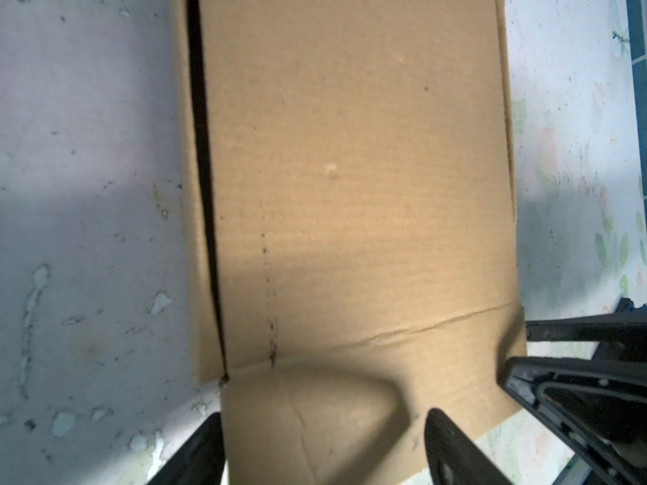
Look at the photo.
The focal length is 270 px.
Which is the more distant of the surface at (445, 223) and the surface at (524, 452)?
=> The surface at (524, 452).
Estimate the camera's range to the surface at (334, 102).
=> 9.2 cm.
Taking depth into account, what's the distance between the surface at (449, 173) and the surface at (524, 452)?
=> 27.1 cm.
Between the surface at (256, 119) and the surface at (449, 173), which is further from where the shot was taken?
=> The surface at (449, 173).
